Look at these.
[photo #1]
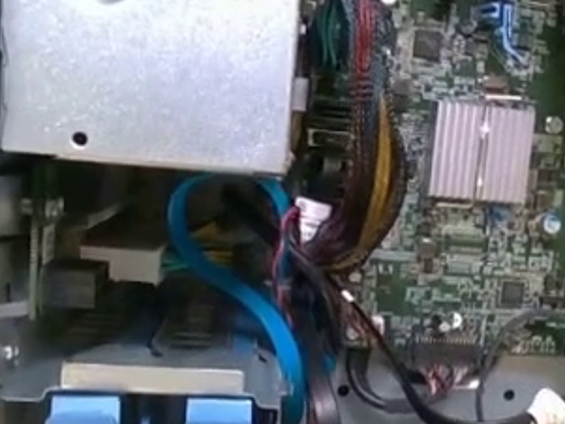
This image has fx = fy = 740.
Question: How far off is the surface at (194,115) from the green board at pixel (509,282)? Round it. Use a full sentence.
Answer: Measured point to point, the green board at pixel (509,282) and the surface at (194,115) are 0.20 m apart.

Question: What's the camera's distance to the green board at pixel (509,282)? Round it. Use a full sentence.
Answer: From where the picture was taken, the green board at pixel (509,282) is about 0.33 m away.

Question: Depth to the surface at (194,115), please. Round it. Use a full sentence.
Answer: As far as I can tell, the surface at (194,115) is 0.17 m from the camera.

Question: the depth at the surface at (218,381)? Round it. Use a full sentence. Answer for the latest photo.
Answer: Looking through the camera, the surface at (218,381) is about 0.19 m away.

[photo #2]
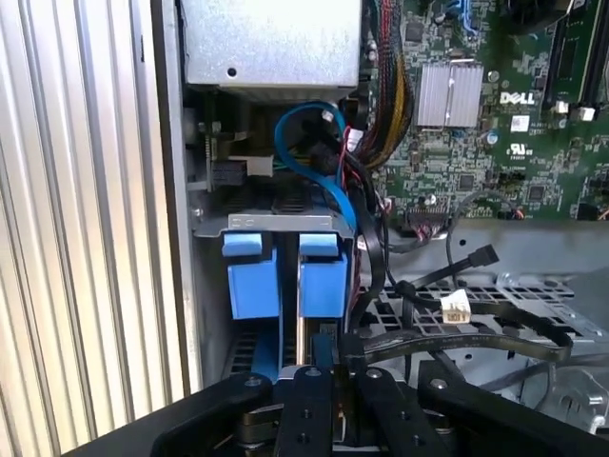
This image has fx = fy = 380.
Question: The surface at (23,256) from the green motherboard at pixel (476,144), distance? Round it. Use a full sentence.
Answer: As the crow flies, the surface at (23,256) to the green motherboard at pixel (476,144) is 0.39 m.

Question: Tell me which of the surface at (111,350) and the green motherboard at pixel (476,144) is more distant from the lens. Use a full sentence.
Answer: Of the surface at (111,350) and the green motherboard at pixel (476,144), the more distant from the viewpoint is the surface at (111,350).

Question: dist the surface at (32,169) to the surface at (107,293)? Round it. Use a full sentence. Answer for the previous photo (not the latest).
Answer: From the surface at (32,169) to the surface at (107,293) it is 0.06 m.

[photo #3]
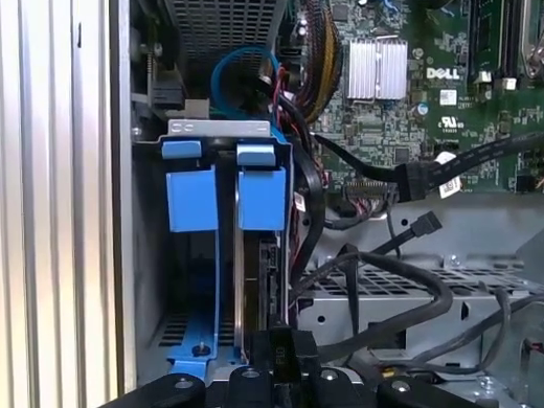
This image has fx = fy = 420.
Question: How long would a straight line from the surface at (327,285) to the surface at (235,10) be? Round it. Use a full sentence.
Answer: The segment joining the surface at (327,285) and the surface at (235,10) has a length of 0.17 m.

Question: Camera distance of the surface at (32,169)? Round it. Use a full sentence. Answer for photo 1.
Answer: Along the camera's viewing axis, the surface at (32,169) is 0.20 m out.

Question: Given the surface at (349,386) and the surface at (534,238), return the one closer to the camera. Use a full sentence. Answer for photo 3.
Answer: Of the surface at (349,386) and the surface at (534,238), the shallower in depth is the surface at (349,386).

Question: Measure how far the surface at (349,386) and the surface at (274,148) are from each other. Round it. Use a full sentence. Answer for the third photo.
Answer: The direct distance between the surface at (349,386) and the surface at (274,148) works out to 0.11 m.

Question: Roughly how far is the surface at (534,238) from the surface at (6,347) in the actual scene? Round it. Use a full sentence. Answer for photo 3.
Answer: A straight line from the surface at (534,238) to the surface at (6,347) would be 0.41 m long.

